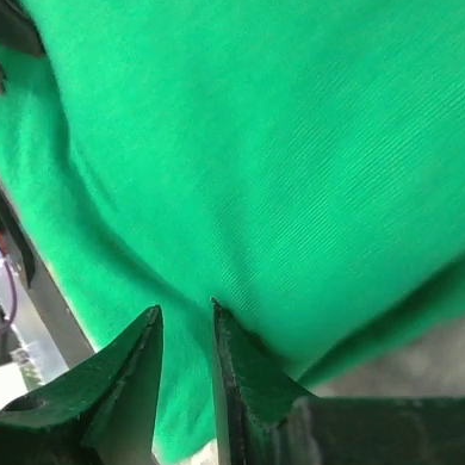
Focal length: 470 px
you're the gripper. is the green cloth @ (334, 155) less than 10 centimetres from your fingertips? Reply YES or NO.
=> YES
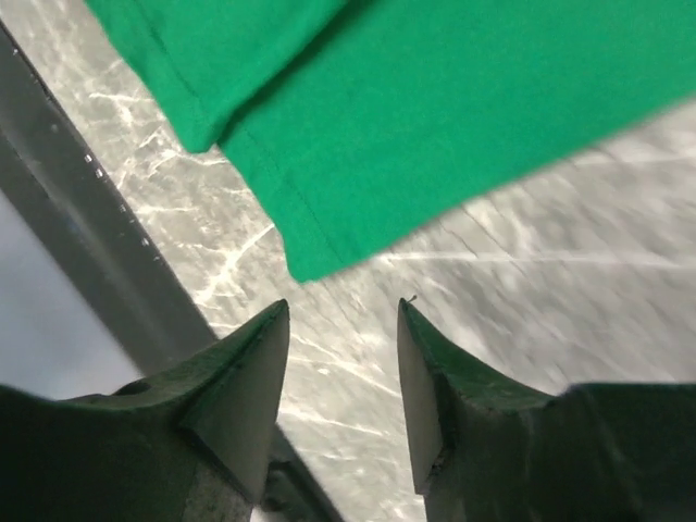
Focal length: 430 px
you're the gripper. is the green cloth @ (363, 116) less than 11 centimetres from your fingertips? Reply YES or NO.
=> YES
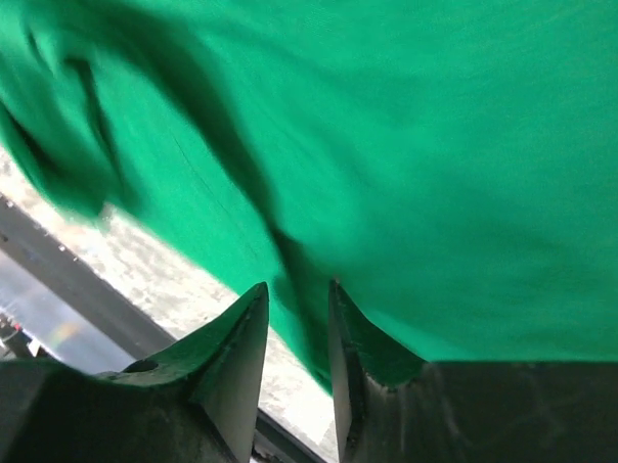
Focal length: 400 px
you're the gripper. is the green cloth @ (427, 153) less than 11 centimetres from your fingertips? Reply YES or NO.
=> YES
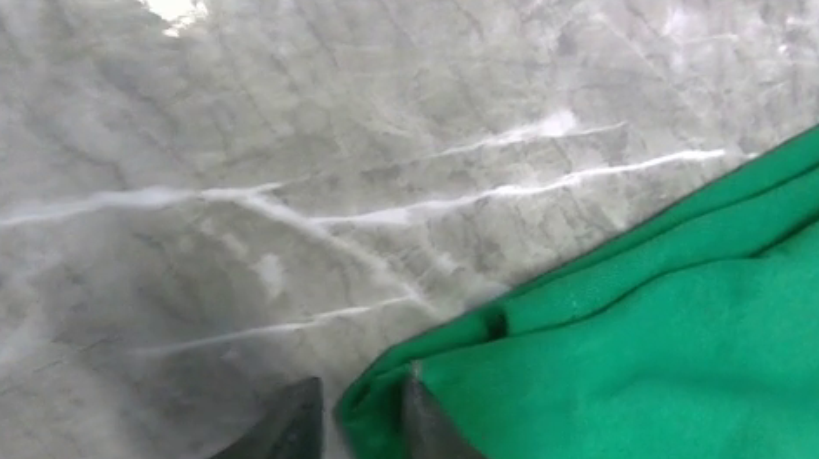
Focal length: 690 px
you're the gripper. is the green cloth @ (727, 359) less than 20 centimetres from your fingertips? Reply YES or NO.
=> YES
